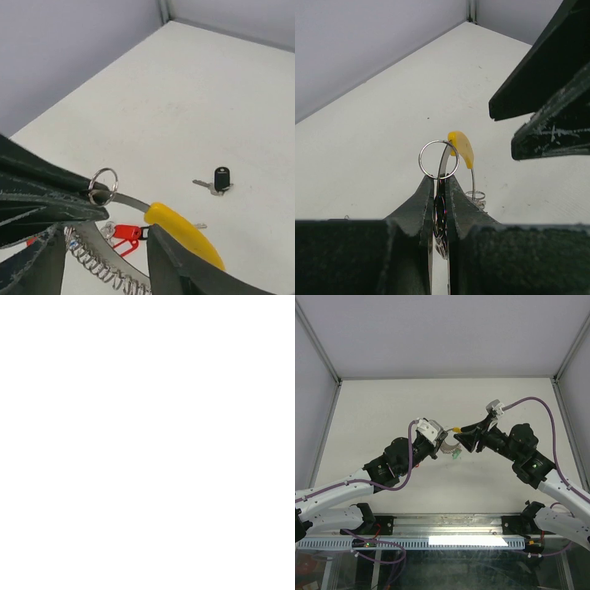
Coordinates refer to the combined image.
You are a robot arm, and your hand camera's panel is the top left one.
**Approach-axis distance from fingertips to the red tag at (126, 234), please. Give it in millimetres. Leave out the unit.**
175

**Which side of the fingers is the red tag at (126, 234) on, and how far over in millimetres? Leave out the unit. Count right as positive.**
+27

